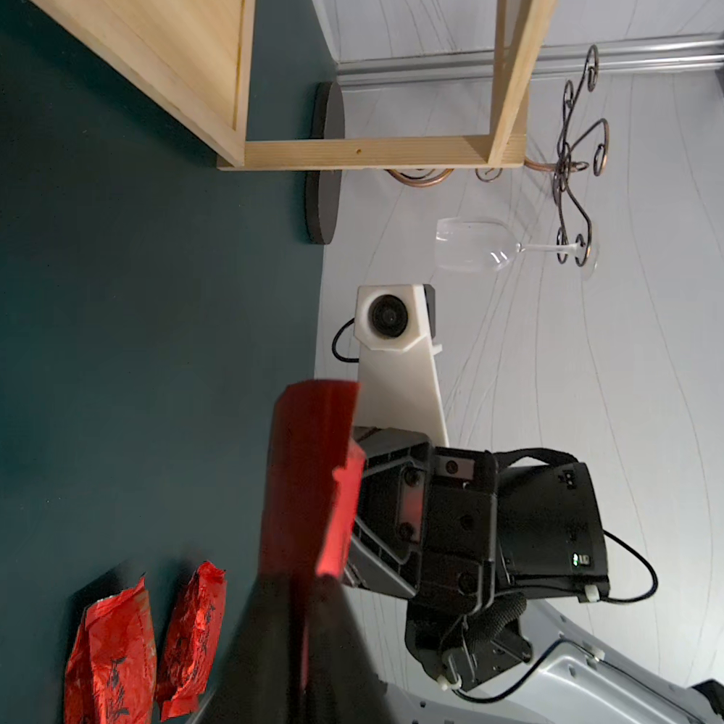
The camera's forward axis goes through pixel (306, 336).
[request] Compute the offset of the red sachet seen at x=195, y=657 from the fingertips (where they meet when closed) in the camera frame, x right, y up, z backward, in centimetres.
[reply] [-1.6, 0.5, 2.3]
